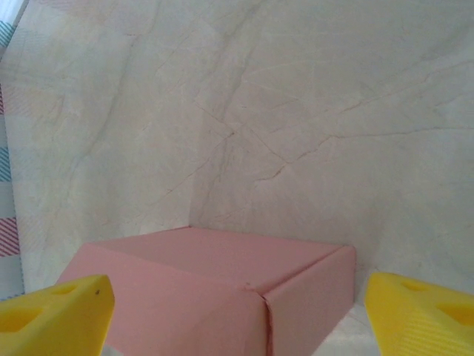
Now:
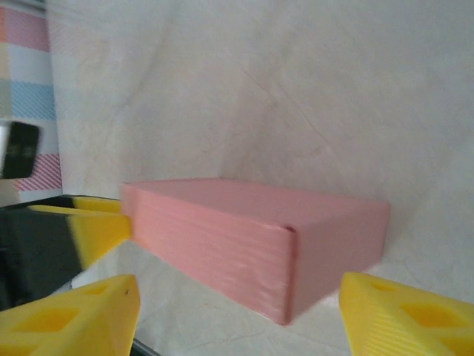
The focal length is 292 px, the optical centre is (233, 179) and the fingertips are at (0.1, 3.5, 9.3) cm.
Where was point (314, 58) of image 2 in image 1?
[263, 87]
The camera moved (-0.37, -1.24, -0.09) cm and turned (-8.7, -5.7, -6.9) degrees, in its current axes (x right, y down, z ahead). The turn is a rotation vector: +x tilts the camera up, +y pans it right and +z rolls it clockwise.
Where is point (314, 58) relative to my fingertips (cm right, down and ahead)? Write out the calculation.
In image 1: (263, 87)
Lens distortion: small
Corrected for the turn = (263, 87) rotated by (8.7, 5.7, 6.9) degrees = (310, 40)
Shift in y = 40 - 58 = -18 px
Pixels from centre = 40 - 179 = -139 px
Depth = (focal length * move down - pixels from centre * move ahead) / shift = (292 * (-1.24) - (-139) * (-0.09)) / (-18) = (-362.08 - 12.51) / (-18) = -374.59 / (-18) = 20.8 cm
Right of the camera = (x - centre x) * depth / focal length = (314 - 233) * 20.8 / 292 = 5.8 cm
Down from the camera = (y - centre y) * depth / focal length = (58 - 179) * 20.8 / 292 = -8.6 cm
From the fingertips = (right, down, depth) - fingertips = (5.8, -8.6, 20.8) - (0.1, 3.5, 9.3) = (5.7, -12.1, 11.5) cm
Would the fingertips close on that exact spot? no
